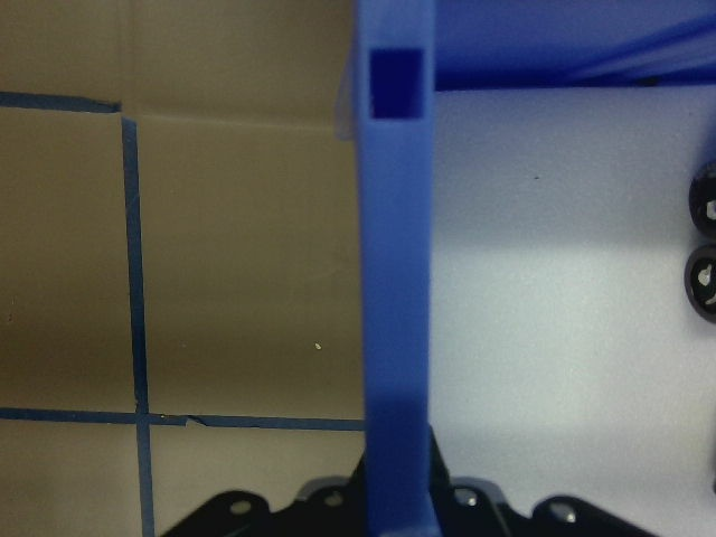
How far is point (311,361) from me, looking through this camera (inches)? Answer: 16.1 inches
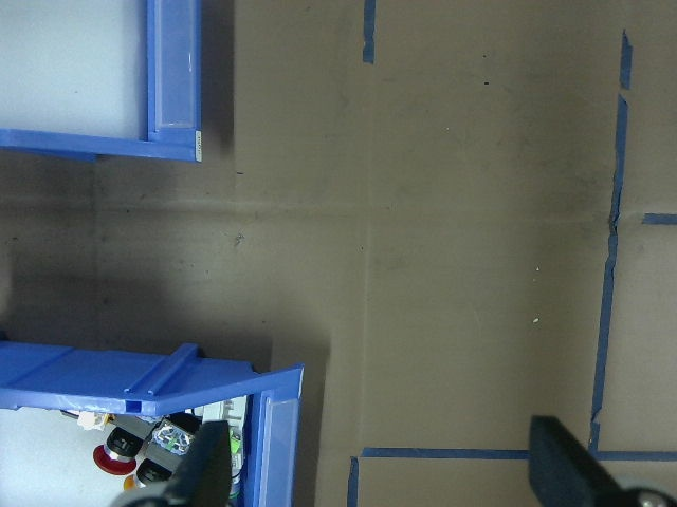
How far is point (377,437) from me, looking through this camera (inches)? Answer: 19.0 inches
